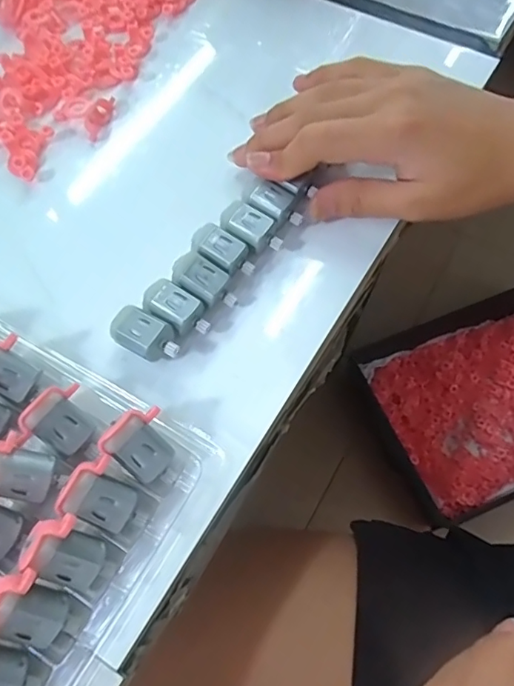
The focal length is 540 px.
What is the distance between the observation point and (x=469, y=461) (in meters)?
1.01

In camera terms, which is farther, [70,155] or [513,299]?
[513,299]

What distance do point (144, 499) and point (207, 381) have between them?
0.06m

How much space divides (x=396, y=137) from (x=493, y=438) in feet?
3.01

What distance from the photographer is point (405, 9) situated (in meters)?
0.38

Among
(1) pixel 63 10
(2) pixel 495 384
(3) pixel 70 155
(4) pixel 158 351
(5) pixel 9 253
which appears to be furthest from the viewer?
(2) pixel 495 384

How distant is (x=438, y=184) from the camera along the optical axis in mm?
255

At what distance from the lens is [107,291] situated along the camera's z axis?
0.894 ft

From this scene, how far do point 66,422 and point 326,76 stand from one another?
0.23m

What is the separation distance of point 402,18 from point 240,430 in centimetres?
31.5

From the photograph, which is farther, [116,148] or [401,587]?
[401,587]

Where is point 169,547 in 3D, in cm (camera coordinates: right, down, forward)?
(-3.6, 8.4, 22.1)

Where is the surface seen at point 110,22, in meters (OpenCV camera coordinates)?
(-0.100, -0.218, 0.368)

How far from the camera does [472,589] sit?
1.307 ft

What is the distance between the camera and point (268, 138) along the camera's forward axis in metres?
0.29

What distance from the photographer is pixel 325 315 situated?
273mm

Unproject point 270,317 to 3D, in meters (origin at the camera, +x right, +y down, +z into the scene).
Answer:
(0.007, -0.013, 0.270)

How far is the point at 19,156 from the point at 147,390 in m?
0.17

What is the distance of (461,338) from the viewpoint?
1.11 m

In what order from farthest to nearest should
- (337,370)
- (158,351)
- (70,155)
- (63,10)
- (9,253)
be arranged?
1. (337,370)
2. (63,10)
3. (70,155)
4. (9,253)
5. (158,351)

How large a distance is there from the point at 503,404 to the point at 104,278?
98.0 cm

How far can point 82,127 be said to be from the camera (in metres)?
0.33

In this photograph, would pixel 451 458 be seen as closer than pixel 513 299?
Yes
